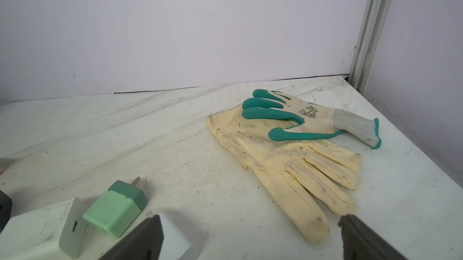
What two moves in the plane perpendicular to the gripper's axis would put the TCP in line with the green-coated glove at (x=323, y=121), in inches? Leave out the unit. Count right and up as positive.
4.9, -2.3
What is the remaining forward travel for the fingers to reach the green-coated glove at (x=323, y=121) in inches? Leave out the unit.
8.7
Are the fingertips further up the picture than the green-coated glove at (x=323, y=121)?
no
